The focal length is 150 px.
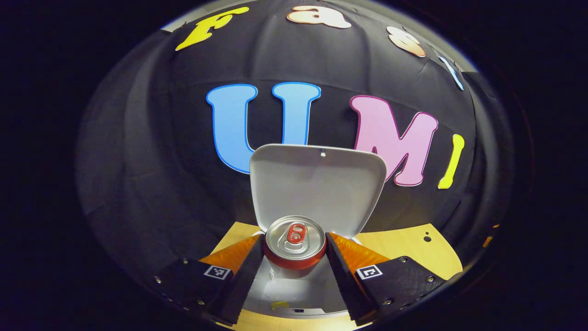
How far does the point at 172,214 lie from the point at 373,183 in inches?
30.75

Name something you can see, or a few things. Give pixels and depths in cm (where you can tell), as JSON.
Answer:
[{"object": "grey desktop bin", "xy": [294, 294]}, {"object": "raised lid", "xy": [317, 184], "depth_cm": 19.4}, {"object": "red pop can", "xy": [294, 243], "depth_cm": 11.9}]

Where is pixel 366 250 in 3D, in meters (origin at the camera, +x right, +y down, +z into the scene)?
(0.062, 0.078, 0.096)

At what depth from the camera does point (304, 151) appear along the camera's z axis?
17.0cm

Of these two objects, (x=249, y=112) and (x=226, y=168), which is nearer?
(x=249, y=112)

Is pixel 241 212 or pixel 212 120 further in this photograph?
pixel 241 212

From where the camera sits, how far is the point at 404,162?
1.296ft

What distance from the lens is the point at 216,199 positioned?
516 mm

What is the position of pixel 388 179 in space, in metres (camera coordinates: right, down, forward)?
(0.323, 0.037, 0.429)

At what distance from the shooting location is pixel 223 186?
19.00 inches

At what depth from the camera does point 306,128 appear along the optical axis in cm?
38.1

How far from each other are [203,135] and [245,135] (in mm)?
157

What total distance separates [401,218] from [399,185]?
0.24m

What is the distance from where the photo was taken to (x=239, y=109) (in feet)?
1.18

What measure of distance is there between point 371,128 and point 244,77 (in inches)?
15.86

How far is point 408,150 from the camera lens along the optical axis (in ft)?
1.23

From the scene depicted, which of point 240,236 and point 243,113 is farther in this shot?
point 240,236

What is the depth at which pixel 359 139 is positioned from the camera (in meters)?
0.38
